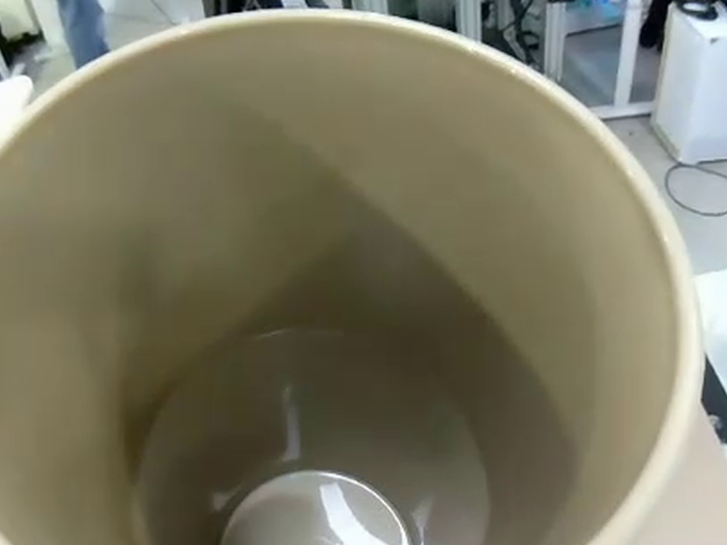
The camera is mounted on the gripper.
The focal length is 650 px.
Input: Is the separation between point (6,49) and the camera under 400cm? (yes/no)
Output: Yes
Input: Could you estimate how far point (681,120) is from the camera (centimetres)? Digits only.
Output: 189
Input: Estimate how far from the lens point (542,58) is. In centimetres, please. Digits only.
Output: 197
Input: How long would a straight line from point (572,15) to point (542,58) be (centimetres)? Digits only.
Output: 87
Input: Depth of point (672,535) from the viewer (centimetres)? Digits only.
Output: 37
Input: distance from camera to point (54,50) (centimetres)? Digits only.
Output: 319
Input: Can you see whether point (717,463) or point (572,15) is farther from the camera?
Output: point (572,15)
